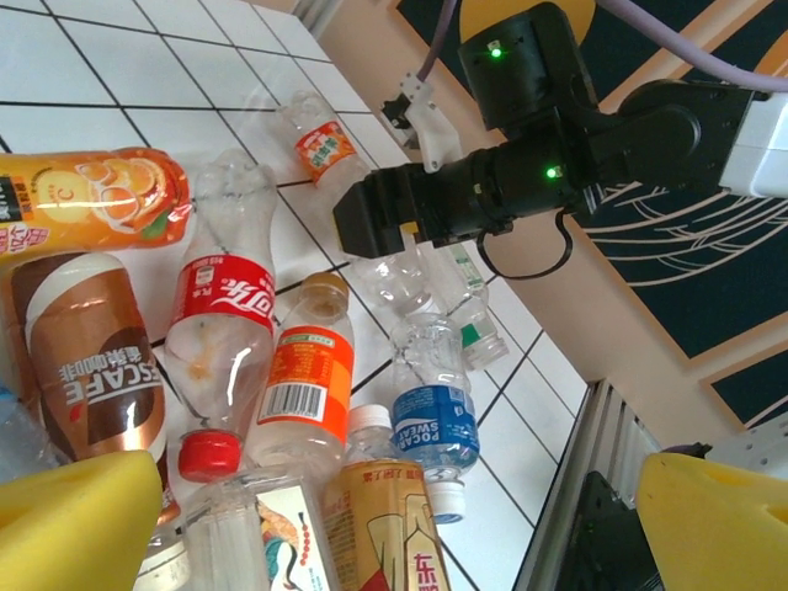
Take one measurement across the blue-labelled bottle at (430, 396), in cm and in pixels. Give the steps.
Actual size ~ 16.5 cm
Edge pixels: (420, 315), (446, 522)
Size in pixels = sqrt((446 - 420)**2 + (522 - 315)**2) = 209 px
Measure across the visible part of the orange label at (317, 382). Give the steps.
Actual size ~ 5.0 cm
Edge pixels: (271, 371), (350, 390)
Size in pixels = sqrt((350 - 271)**2 + (390 - 371)**2) = 81 px
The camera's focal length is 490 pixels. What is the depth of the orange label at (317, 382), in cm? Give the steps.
Depth = focal length * actual size / size in pixels = 490 * 5.0 / 81 = 30.2 cm
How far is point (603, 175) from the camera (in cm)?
29.8
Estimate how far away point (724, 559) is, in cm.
7.1
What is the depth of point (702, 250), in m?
0.622
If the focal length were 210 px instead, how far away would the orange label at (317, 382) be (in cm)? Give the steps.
Depth = focal length * actual size / size in pixels = 210 * 5.0 / 81 = 13.0 cm
